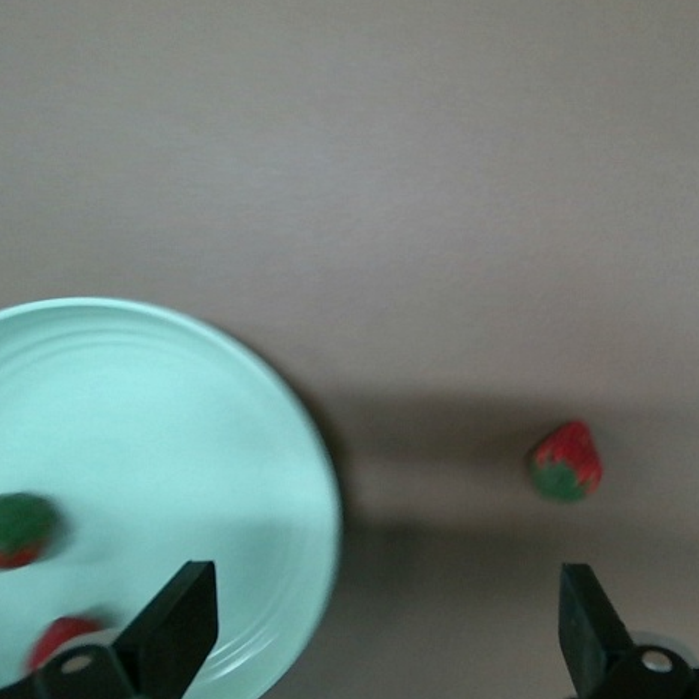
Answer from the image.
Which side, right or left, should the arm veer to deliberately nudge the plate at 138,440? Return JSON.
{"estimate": "left"}
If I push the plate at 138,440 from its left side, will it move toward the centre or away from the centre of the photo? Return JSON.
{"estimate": "toward the centre"}
